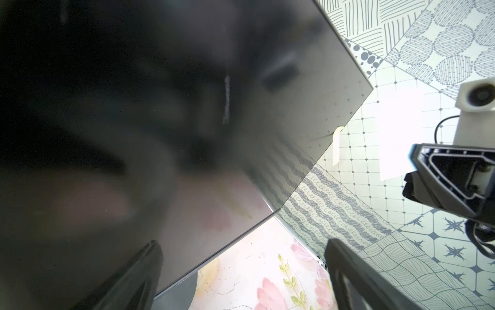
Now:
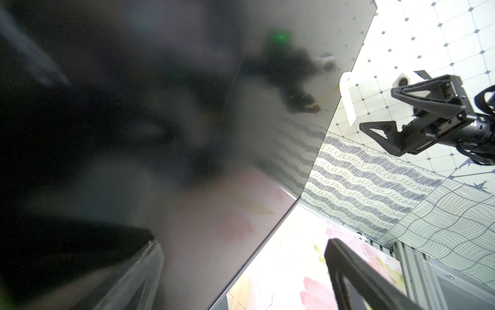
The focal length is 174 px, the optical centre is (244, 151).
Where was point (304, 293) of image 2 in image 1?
[260, 290]
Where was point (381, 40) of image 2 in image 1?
[375, 107]
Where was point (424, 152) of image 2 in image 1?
[385, 204]
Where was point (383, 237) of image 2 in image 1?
hidden
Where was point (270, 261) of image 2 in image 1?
[239, 255]
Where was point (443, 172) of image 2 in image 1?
[395, 224]
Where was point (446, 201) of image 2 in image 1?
[391, 249]
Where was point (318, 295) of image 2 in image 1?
[271, 294]
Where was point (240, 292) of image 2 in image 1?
[209, 274]
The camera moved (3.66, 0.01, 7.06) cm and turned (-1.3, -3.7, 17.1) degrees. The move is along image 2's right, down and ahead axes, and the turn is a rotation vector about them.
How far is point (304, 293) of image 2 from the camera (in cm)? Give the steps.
Same point in image 1: (260, 290)
Lens distortion: small, but non-square pixels can throw off triangulation
Depth by eye ≈ 41.4 cm
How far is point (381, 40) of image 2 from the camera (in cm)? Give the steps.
Same point in image 1: (375, 107)
Lens distortion: small, but non-square pixels can throw off triangulation
Depth by eye ≈ 40.2 cm
